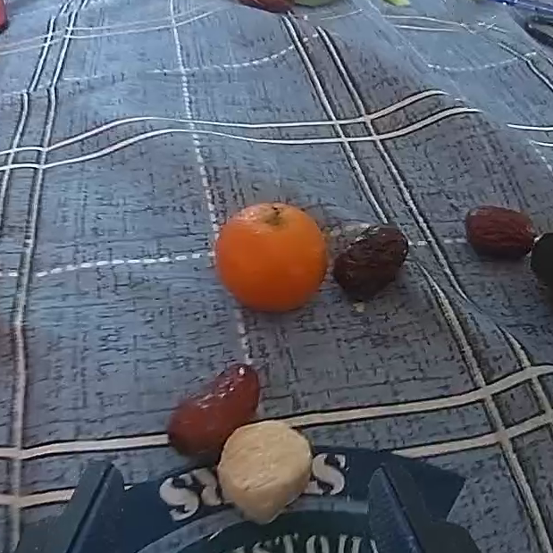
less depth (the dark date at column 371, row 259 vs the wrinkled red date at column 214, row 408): The wrinkled red date
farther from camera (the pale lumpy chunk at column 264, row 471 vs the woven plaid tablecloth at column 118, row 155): The woven plaid tablecloth
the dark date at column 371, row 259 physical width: 3 centimeters
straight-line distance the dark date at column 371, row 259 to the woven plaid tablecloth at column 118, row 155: 13 centimeters
